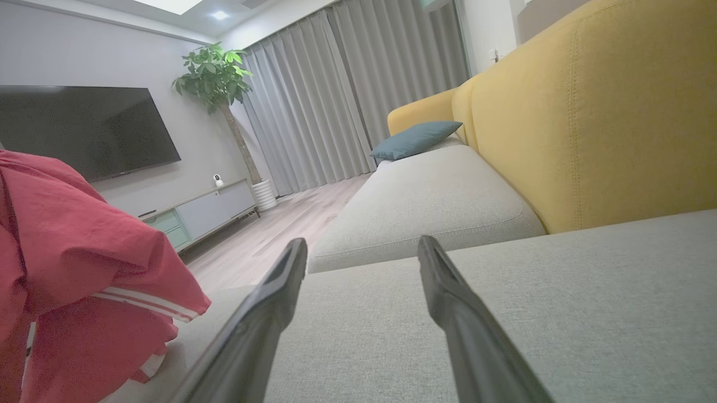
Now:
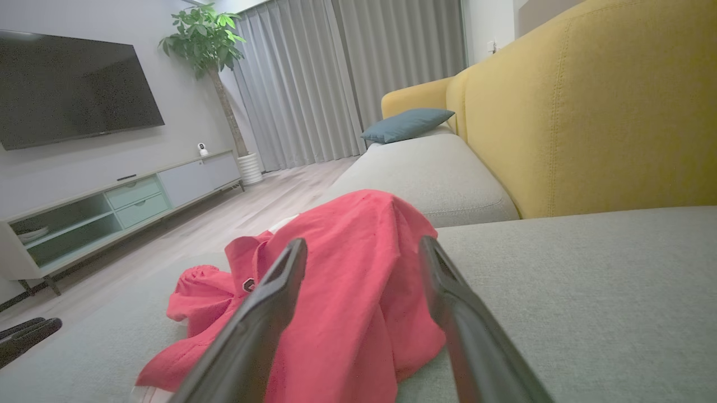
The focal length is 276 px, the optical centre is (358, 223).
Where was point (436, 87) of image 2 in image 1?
[441, 99]
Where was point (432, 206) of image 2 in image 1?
[449, 225]
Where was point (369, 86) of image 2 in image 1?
[375, 105]
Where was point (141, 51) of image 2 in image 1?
[155, 93]
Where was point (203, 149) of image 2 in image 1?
[218, 180]
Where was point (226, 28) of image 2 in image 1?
[234, 64]
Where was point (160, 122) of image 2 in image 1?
[177, 158]
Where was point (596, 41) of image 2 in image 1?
[609, 41]
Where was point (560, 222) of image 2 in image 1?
[593, 236]
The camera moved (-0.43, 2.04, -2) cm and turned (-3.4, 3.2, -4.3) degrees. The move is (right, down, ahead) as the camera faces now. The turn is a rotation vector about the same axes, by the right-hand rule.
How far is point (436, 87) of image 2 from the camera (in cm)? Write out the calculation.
Same point in image 1: (441, 99)
Lens distortion: small
Corrected for the turn = (441, 99) rotated by (3.4, -3.2, 4.3) degrees = (436, 87)
Parallax in x = 436 - 436 = 0 px, too small to triangulate
Depth ≈ 257.4 cm
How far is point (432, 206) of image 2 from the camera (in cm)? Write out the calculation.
Same point in image 1: (449, 225)
Lens distortion: small
Corrected for the turn = (449, 225) rotated by (3.4, -3.2, 4.3) degrees = (432, 215)
Parallax in y = 215 - 206 = 9 px, too small to triangulate
Depth ≈ 62.8 cm
